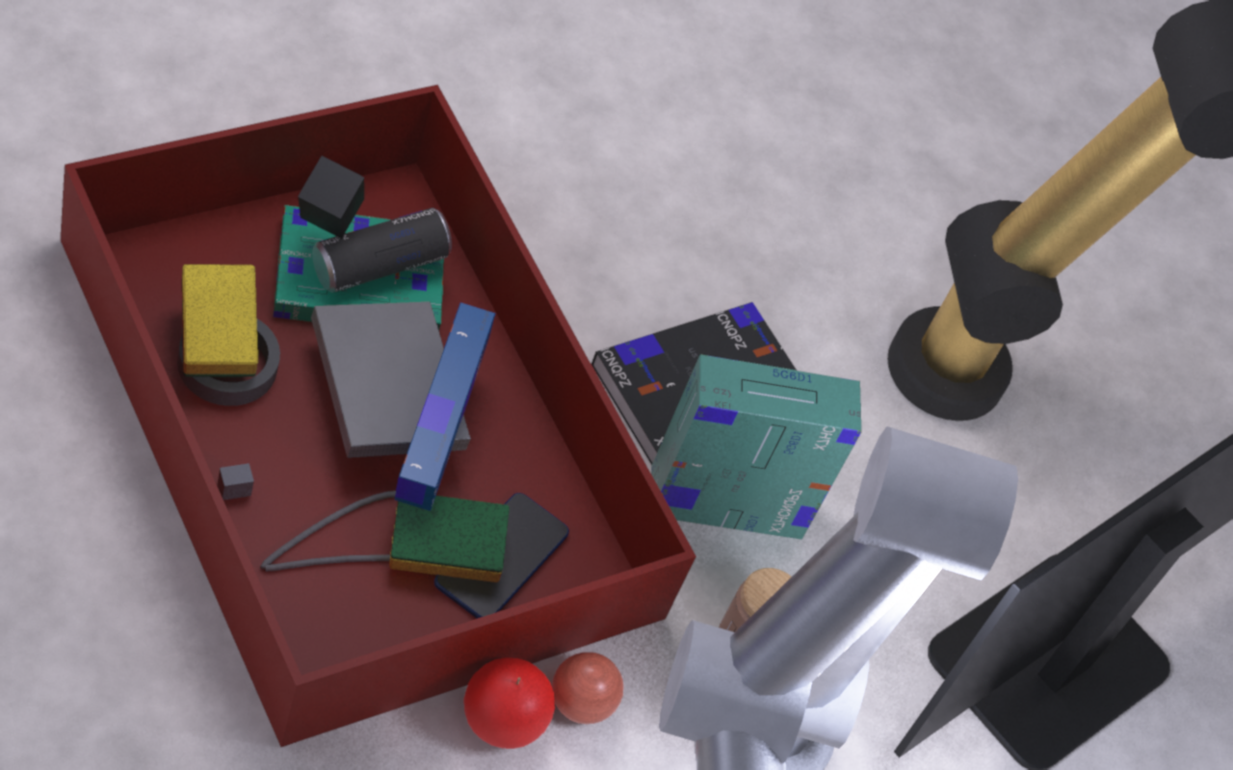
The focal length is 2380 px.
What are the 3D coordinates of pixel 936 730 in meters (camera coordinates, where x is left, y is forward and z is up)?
(-0.298, 2.209, -0.321)

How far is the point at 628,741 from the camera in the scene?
2217 millimetres

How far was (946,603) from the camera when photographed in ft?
7.831

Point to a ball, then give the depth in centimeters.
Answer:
(588, 687), 216.8 centimeters

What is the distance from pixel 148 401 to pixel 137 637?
228 mm

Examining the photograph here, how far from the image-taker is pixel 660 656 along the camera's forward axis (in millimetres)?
2277

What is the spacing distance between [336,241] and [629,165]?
40.2 cm

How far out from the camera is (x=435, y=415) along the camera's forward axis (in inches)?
88.99

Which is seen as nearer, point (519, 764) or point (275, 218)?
point (519, 764)

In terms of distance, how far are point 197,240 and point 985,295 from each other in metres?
0.801

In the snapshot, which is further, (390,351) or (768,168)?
(768,168)

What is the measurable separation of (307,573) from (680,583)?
35.2 cm

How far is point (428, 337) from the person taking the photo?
2367 mm

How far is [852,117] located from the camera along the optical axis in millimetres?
2746

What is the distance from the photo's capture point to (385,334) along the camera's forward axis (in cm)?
235.3

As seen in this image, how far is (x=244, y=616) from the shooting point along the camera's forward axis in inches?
83.99

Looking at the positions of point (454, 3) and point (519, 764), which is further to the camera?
point (454, 3)

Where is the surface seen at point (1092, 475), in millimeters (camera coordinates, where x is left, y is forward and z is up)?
(-506, 2523, -97)
